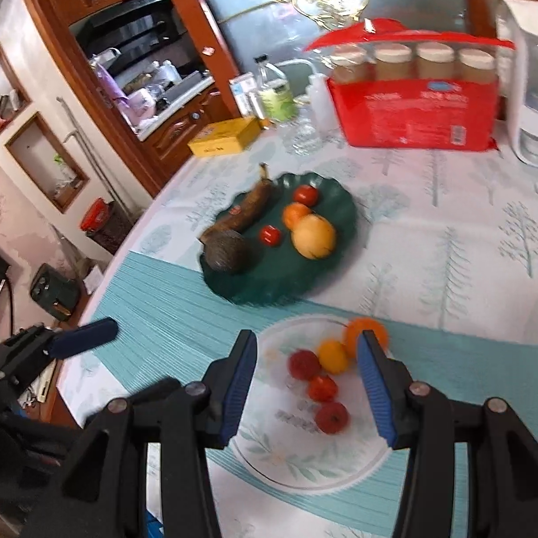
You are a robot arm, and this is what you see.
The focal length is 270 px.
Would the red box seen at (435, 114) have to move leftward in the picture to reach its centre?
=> yes
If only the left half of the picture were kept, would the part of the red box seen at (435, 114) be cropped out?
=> yes
